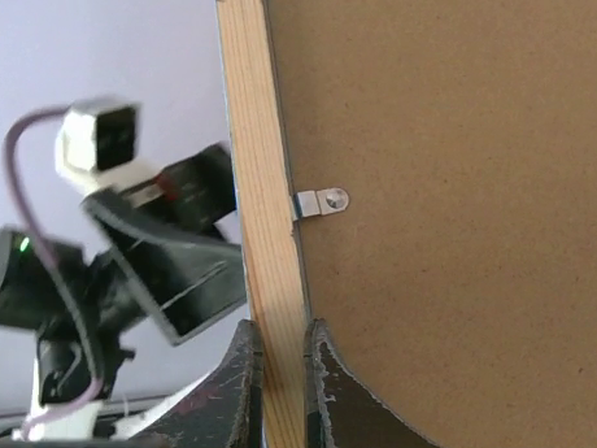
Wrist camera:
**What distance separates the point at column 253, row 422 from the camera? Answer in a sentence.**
The point at column 253, row 422 is at a depth of 7.9 cm.

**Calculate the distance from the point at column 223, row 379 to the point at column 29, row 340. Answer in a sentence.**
The point at column 223, row 379 and the point at column 29, row 340 sit about 78.3 cm from each other.

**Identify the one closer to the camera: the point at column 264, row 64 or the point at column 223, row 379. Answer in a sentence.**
Depth-wise, of the point at column 264, row 64 and the point at column 223, row 379, the nearer is the point at column 223, row 379.

